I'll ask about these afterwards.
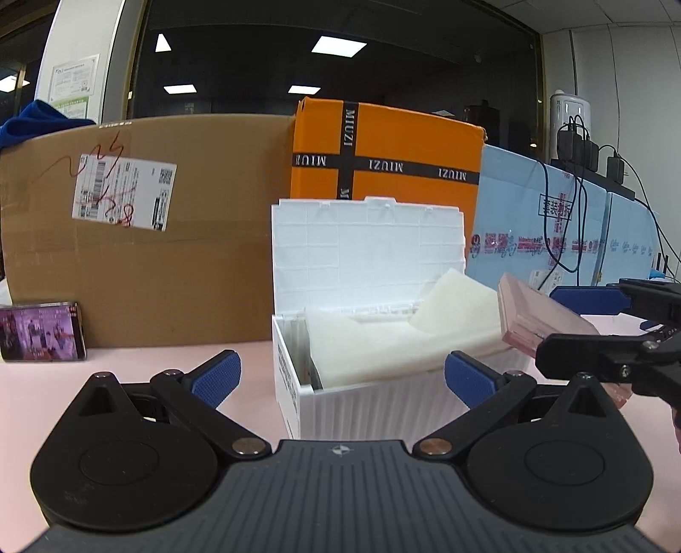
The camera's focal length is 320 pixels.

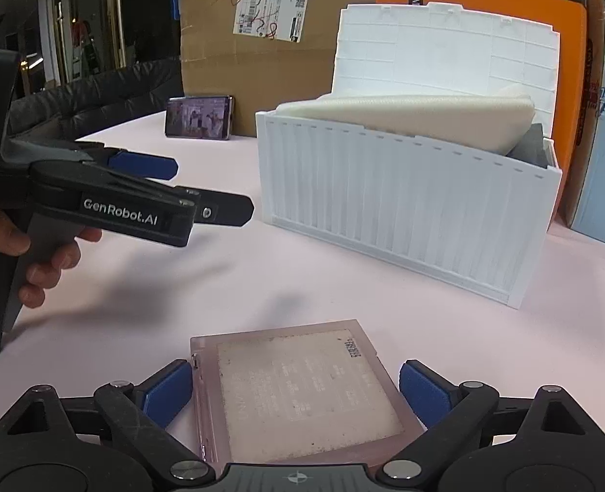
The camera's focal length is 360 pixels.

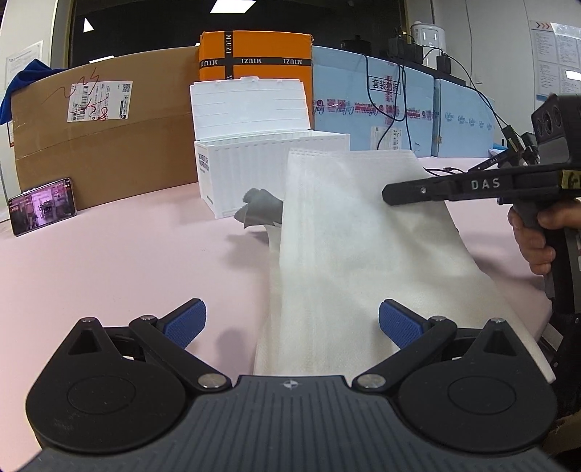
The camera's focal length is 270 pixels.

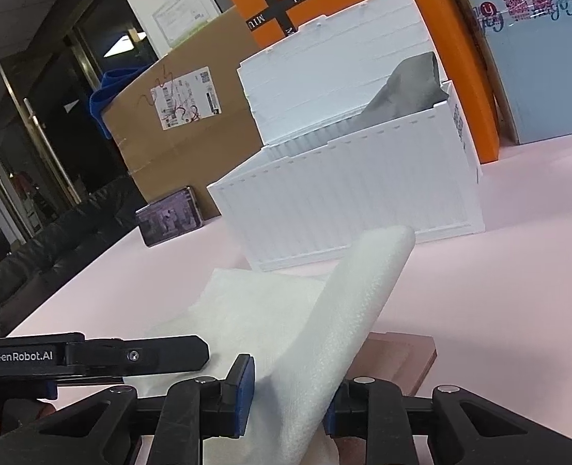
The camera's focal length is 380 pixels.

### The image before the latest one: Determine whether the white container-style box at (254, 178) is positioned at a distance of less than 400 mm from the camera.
yep

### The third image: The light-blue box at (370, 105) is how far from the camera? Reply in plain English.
600 mm, roughly.

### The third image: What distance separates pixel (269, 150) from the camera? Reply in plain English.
The camera is 341 mm from pixel (269, 150).

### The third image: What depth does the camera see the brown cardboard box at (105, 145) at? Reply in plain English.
Maybe 404 mm.

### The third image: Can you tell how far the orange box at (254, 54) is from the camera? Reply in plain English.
The camera is 398 mm from the orange box at (254, 54).

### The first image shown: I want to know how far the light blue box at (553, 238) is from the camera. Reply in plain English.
It's about 483 mm away.

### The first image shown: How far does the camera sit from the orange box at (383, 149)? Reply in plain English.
I'd say 294 mm.

